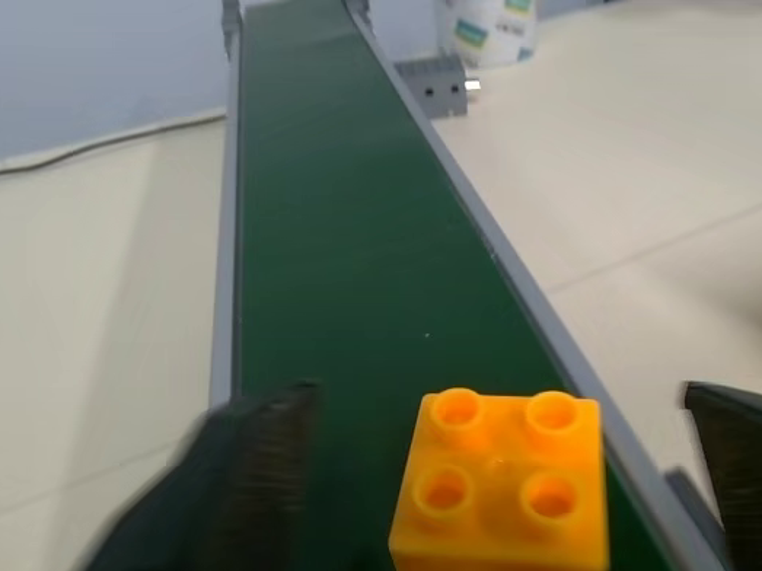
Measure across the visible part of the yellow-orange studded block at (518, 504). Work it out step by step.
Physical span: about 3.0 cm
Edges: (398, 500), (604, 507)
Span in the image = sqrt((604 - 398)^2 + (507 - 500)^2) = 206 px
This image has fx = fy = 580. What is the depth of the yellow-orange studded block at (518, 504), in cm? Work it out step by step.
Distance = focal length * physical span / span in the image = 580 * 3.0 / 206 = 8.4 cm
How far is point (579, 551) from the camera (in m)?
0.077
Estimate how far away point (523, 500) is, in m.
0.083
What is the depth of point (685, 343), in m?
0.240
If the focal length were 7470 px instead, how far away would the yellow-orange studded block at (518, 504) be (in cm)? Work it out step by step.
Distance = focal length * physical span / span in the image = 7470 * 3.0 / 206 = 108.8 cm
